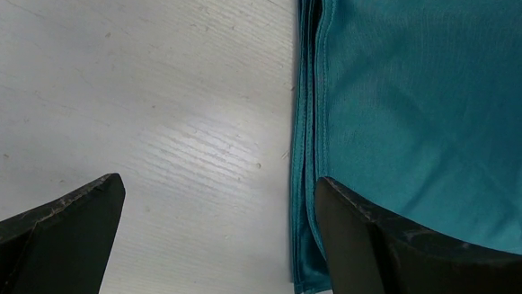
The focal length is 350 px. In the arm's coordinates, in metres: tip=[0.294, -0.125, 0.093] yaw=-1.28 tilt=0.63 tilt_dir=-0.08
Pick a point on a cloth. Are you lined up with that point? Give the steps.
Cloth: at (411, 96)
Where the gripper would land if lowered straight down: (190, 135)
Gap right in the picture ≈ 0.155 m
Gap up in the picture ≈ 0.018 m
Picture right, in the arm's axes = (cos(yaw), sin(yaw)) = (cos(-1.28), sin(-1.28)) = (0.287, -0.958)
Picture up, in the arm's axes = (-sin(yaw), cos(yaw)) = (0.958, 0.287)
Move = gap right · picture right + gap up · picture up = 0.155 · (0.287, -0.958) + 0.018 · (0.958, 0.287) = (0.062, -0.143) m
Target = tip + move = (0.294, -0.125) + (0.062, -0.143) = (0.356, -0.268) m
Length of the move = √(0.062² + (-0.143)²) = 0.156 m
Lined up (within 0.02 m)? 0.156 ≥ 0.02, so no
